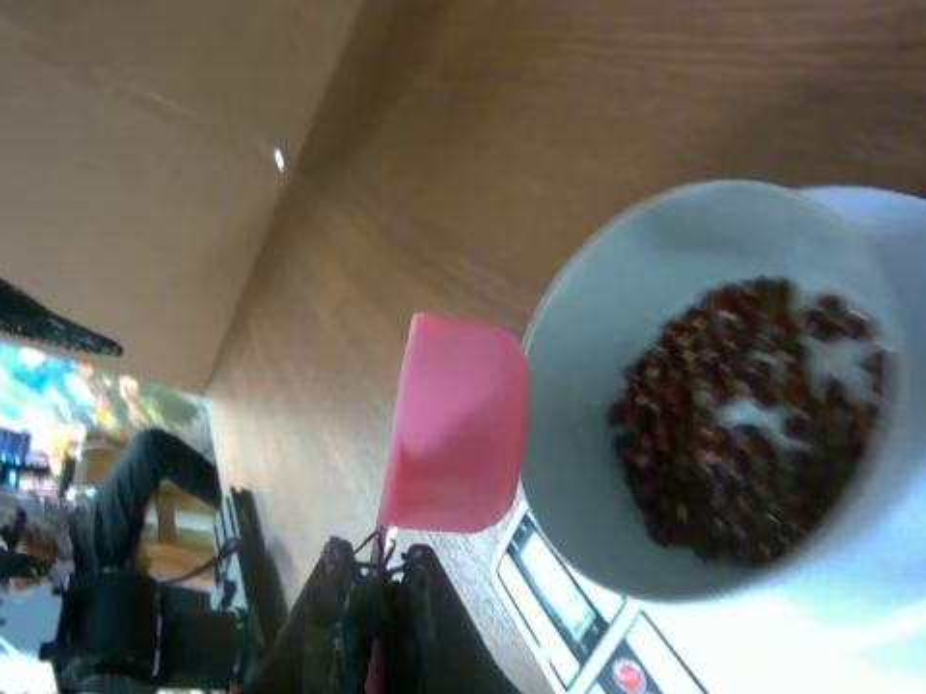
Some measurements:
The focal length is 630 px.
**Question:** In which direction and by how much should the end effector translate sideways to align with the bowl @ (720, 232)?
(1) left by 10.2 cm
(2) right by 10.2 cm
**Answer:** (2)

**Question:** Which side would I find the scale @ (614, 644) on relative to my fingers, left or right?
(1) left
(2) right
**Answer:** (2)

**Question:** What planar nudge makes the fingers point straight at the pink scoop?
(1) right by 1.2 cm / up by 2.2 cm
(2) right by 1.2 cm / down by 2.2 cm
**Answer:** (1)

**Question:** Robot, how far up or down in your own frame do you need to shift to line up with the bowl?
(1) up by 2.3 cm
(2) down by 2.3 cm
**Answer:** (1)

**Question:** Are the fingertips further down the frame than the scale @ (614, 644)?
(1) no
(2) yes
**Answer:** (1)

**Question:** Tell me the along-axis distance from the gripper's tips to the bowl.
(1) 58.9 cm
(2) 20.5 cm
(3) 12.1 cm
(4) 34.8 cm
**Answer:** (3)

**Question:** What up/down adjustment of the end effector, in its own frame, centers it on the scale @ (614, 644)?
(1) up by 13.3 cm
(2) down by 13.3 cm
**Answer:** (2)

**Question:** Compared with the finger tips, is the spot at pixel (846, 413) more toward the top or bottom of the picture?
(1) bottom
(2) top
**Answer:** (2)

